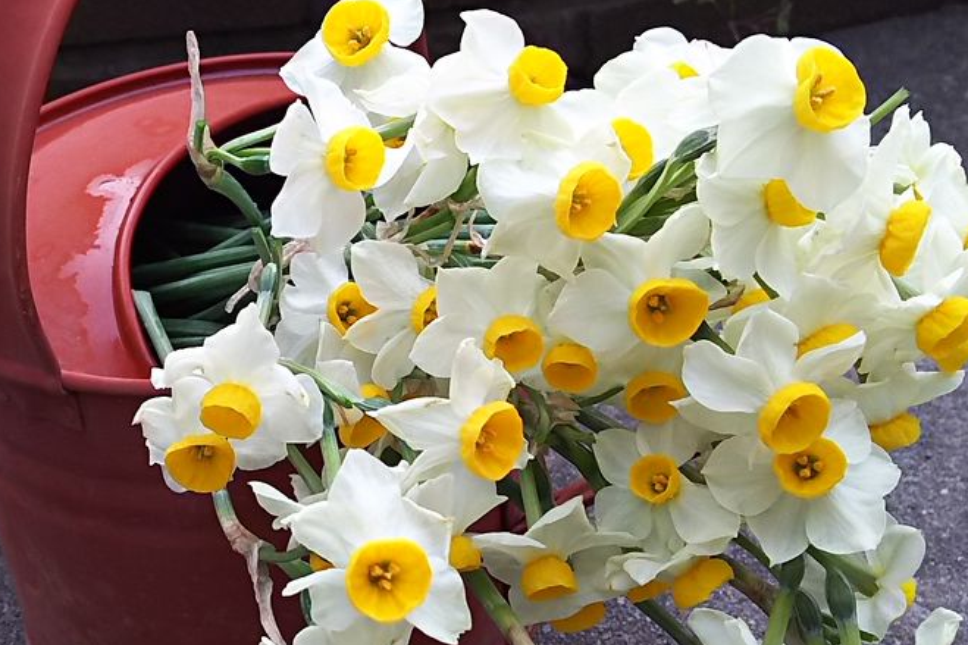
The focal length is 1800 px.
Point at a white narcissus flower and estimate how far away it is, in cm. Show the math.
Pixel: (378, 556)
Edges: (328, 495), (454, 642)
Size in the image = √((454 − 328)² + (642 − 495)²) = 194 px
True size ≈ 4.0 cm
Distance from the camera = focal length × true size ÷ size in the image = 1800 × 4.0 ÷ 194 = 37.1 cm
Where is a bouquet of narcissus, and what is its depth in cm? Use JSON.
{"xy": [616, 365], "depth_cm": 39.1}
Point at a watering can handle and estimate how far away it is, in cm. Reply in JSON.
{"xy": [40, 25], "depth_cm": 43.3}
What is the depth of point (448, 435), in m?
0.378
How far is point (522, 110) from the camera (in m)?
0.385
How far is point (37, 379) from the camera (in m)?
0.467
